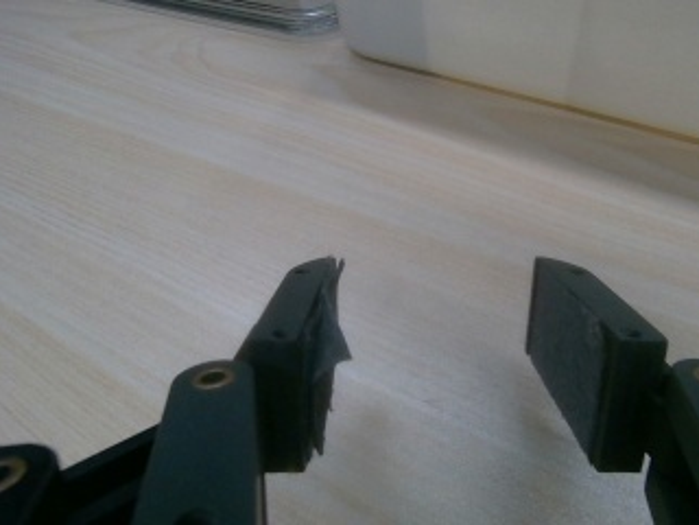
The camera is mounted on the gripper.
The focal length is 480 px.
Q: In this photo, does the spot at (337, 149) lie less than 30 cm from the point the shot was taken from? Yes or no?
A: Yes
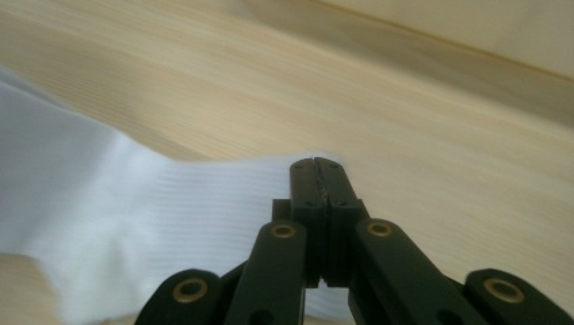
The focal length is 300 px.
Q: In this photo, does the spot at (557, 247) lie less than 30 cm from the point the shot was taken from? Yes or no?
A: Yes
